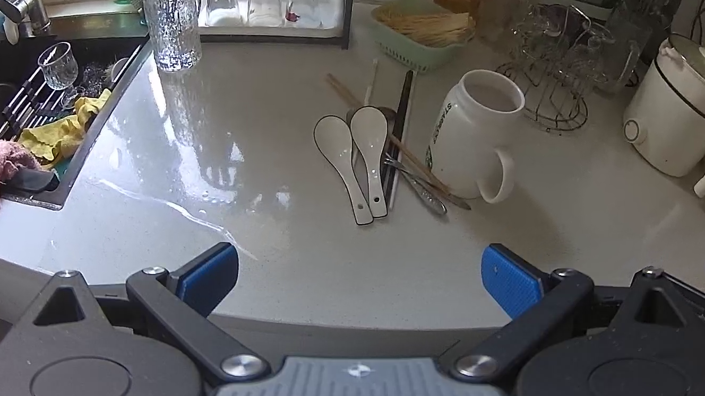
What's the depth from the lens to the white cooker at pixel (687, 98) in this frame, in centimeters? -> 42.0cm
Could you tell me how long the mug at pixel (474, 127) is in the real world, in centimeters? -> 14.1cm
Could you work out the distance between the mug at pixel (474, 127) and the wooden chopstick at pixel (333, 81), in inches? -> 9.6in
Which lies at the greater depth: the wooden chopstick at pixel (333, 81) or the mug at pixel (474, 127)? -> the wooden chopstick
